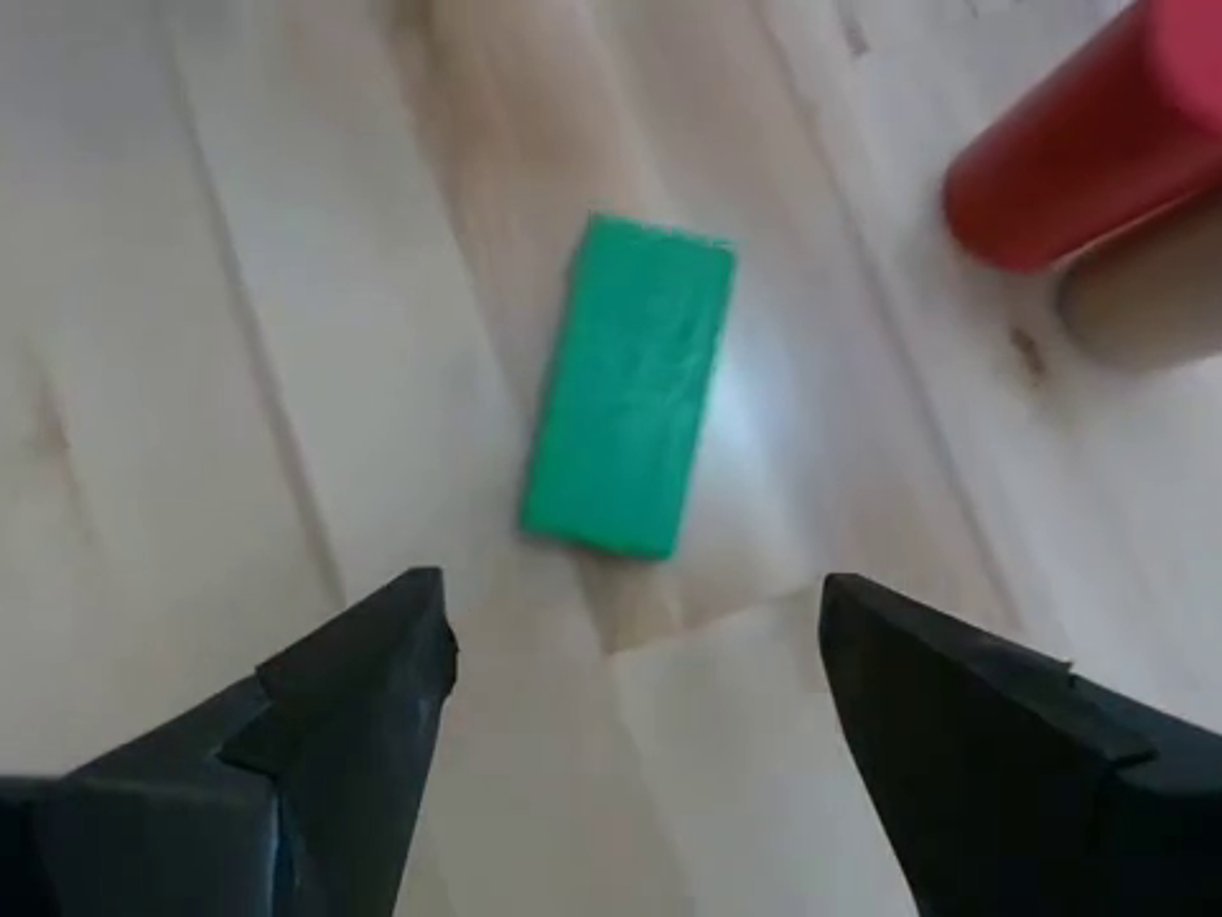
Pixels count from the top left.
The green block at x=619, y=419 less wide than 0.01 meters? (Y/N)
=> N.
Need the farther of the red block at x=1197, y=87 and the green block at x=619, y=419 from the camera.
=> The green block.
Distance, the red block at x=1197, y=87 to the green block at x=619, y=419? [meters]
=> Around 0.097 meters.
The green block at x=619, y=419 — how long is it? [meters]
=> Around 0.060 meters.
